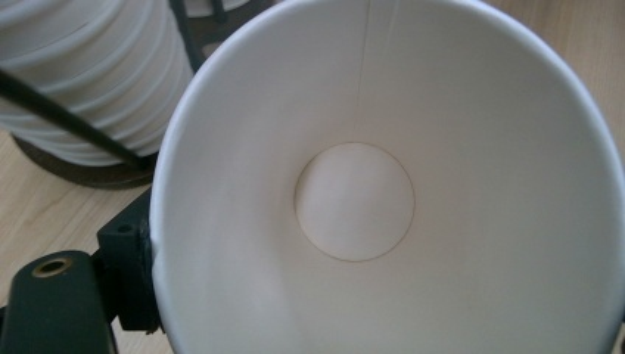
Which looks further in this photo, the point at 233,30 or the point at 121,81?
the point at 233,30

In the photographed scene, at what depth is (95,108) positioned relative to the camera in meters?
0.116

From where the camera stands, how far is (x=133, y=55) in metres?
0.112

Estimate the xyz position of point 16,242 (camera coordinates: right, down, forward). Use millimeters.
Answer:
(-150, 33, 161)

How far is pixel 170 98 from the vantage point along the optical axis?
0.148 metres

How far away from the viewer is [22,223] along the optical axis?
164 millimetres

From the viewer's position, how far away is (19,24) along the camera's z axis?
0.259 ft

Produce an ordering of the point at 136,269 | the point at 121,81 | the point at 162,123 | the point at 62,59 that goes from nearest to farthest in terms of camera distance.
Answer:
1. the point at 136,269
2. the point at 62,59
3. the point at 121,81
4. the point at 162,123

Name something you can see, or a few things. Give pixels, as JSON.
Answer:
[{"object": "cup", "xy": [354, 199]}]

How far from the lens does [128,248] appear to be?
6.0cm

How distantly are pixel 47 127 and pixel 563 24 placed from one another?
34.9 cm

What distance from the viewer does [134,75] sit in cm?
11.8

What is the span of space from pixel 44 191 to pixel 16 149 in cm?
2.9

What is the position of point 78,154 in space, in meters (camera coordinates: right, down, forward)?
(-0.108, -0.011, 0.147)

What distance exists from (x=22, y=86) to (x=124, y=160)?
2.23 inches

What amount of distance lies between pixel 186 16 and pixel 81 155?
82mm

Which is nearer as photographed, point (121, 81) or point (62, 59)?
point (62, 59)

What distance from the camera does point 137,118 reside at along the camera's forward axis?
5.38 inches
